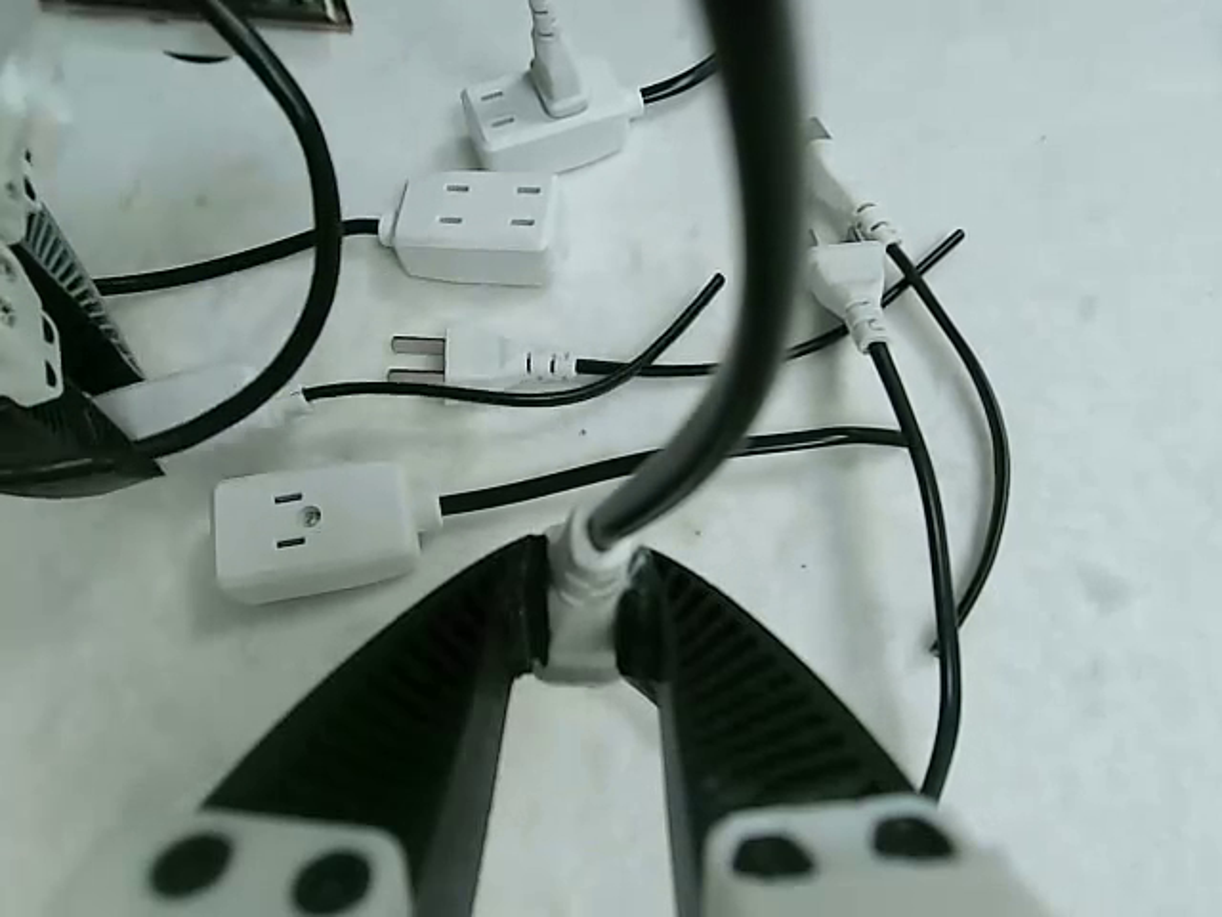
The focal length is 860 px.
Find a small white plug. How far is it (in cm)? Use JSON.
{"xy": [850, 268], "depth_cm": 24.6}
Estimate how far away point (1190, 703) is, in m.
0.208
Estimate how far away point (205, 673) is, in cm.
22.4
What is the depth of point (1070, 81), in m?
0.290
